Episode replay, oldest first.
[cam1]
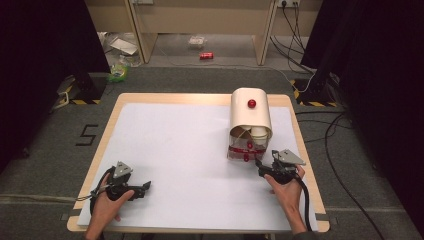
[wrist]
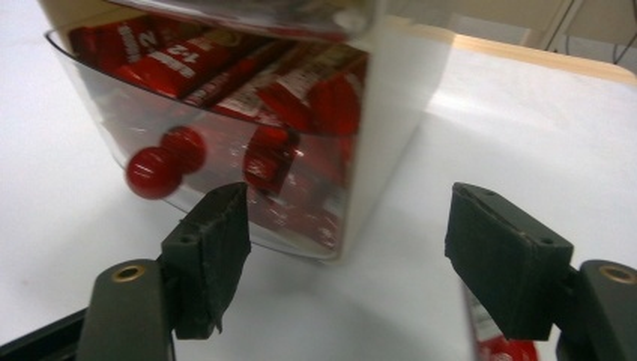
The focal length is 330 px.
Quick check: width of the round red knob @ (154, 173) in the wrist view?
0.016m.
